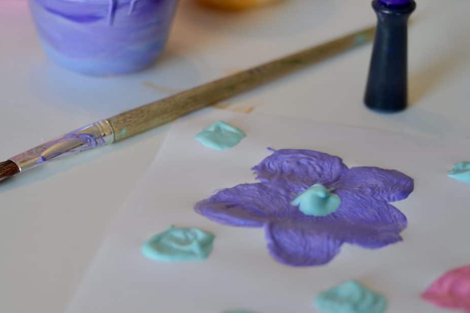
The estimate for the length of the purple paint flower located at (309, 229) is 0.079 m.
The estimate for the length of the metal ferrule located at (66, 145) is 0.041 m.
The estimate for the length of the flower petal located at (247, 204) is 0.037 m.
The estimate for the length of the square teal paint blob located at (179, 245) is 0.025 m.
